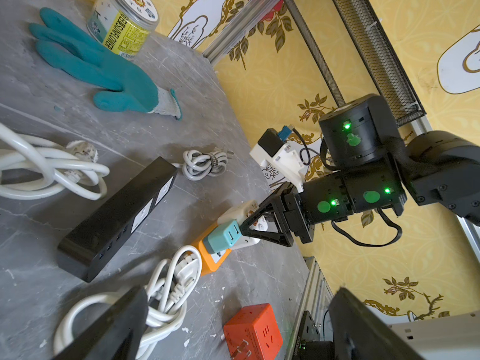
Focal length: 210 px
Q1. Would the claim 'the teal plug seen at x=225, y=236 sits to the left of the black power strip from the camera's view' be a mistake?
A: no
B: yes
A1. B: yes

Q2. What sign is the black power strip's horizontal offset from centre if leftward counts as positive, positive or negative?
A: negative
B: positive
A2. B: positive

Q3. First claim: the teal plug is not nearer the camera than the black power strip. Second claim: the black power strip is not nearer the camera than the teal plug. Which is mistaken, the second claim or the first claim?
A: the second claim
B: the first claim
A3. A: the second claim

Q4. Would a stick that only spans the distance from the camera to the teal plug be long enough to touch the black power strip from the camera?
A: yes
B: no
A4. A: yes

